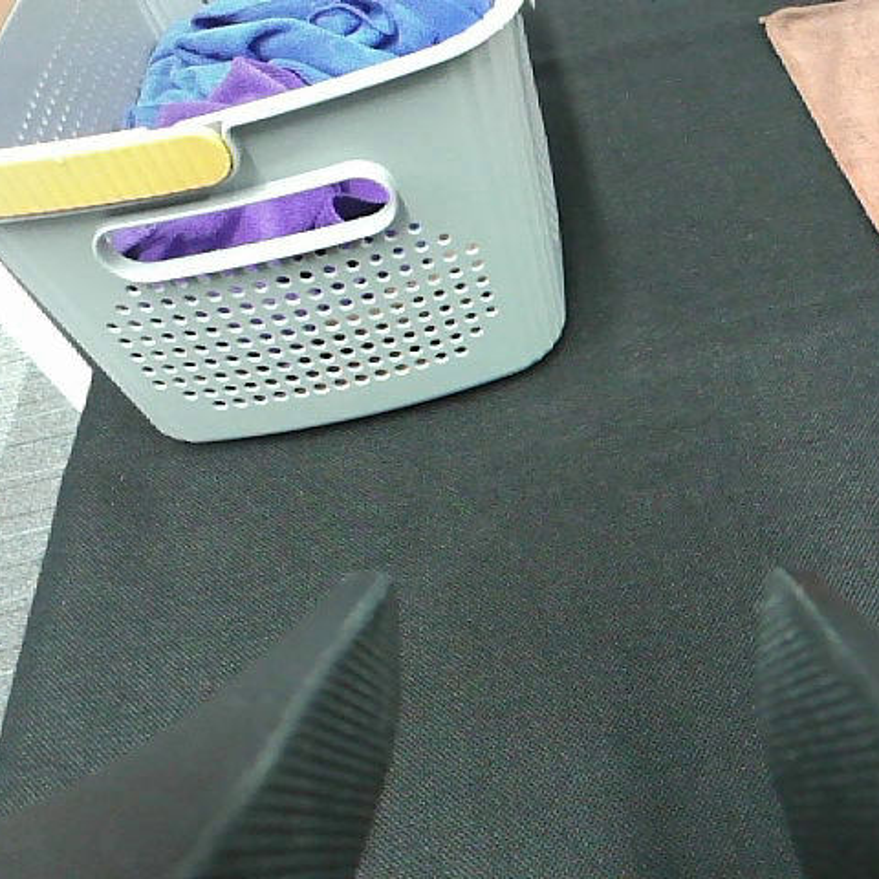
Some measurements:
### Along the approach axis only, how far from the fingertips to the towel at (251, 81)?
~36.4 cm

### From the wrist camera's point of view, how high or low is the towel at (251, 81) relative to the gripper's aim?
Up: 6.0 cm

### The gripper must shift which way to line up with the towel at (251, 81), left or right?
Left

